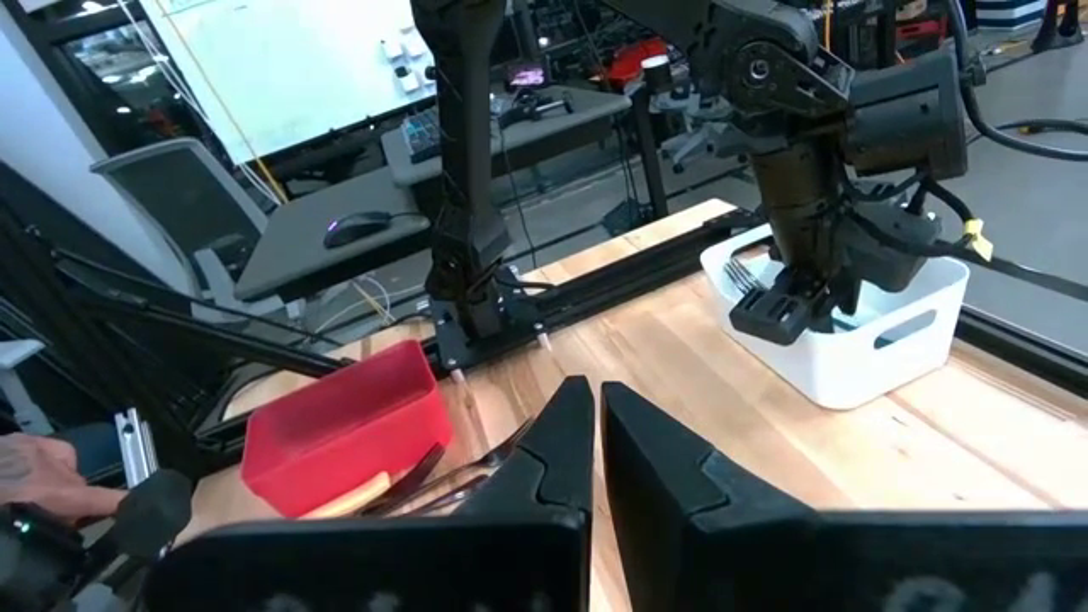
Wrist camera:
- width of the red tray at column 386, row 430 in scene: 18.3 cm
